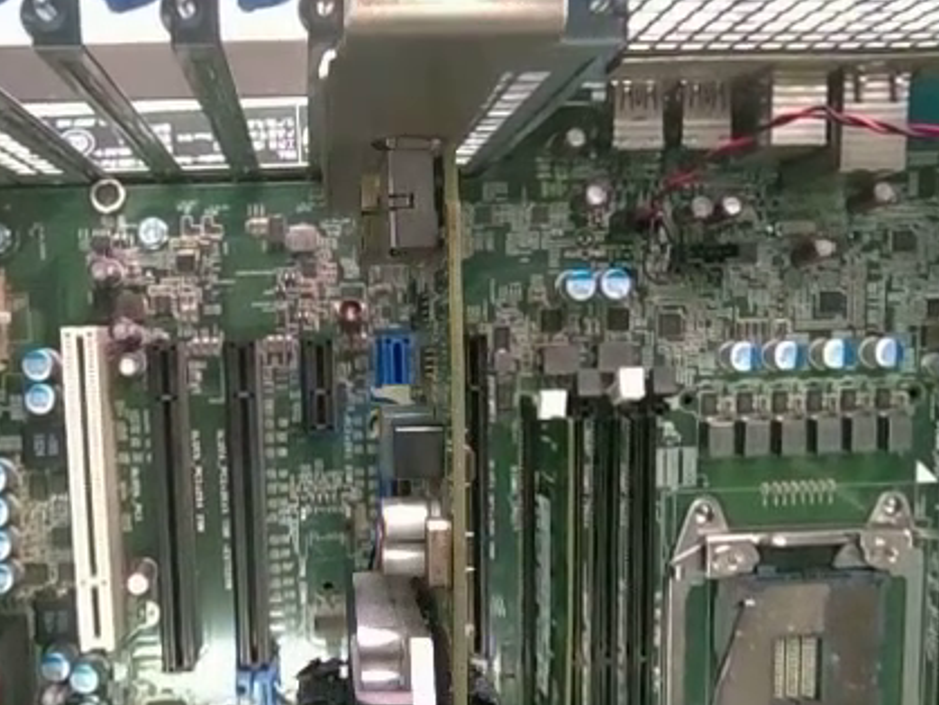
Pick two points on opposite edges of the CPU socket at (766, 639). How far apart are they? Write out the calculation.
Actual span ≈ 7.9 cm
Edges: (663, 639), (924, 639)
Span in pixels = 924 - 663 = 261 px
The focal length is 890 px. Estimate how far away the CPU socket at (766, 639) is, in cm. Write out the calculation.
Distance from the camera = focal length × actual span / span in pixels = 890 × 7.9 / 261 = 26.9 cm
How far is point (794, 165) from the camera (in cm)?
23.4
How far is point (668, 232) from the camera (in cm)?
24.2
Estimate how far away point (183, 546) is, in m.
0.240
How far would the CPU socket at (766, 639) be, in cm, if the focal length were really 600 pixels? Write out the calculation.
Distance from the camera = focal length × actual span / span in pixels = 600 × 7.9 / 261 = 18.2 cm
